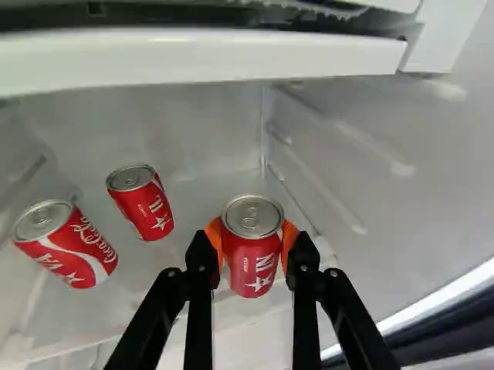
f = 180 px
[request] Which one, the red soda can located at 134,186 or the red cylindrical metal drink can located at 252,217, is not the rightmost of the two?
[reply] the red soda can
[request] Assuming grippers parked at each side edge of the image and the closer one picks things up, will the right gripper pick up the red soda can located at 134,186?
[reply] no
